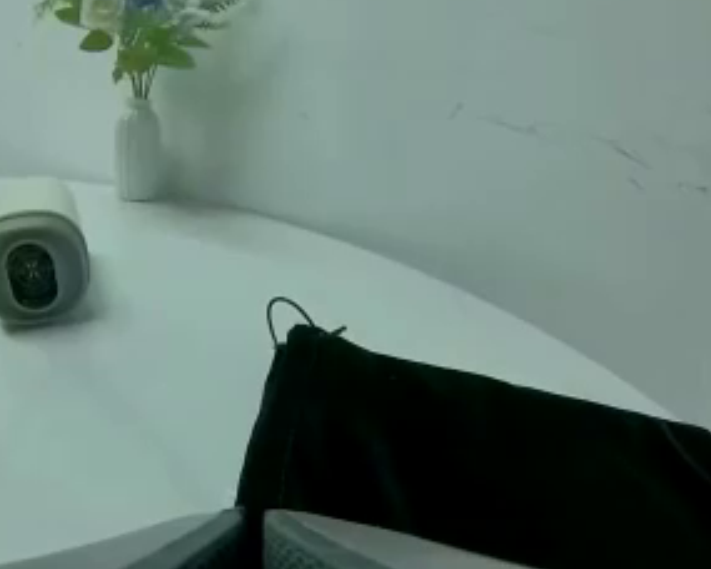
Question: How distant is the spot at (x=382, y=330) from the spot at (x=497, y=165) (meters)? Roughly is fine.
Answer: Roughly 0.24 m.

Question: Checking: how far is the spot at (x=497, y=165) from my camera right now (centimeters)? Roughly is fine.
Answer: Roughly 41 cm from the viewpoint.

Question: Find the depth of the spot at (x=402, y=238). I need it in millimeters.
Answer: 457 mm, roughly.

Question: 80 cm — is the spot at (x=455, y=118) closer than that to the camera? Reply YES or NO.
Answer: YES.

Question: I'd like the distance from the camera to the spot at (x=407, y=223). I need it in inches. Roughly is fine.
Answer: 18 in.

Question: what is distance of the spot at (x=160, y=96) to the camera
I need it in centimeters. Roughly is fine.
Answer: Around 43 cm.

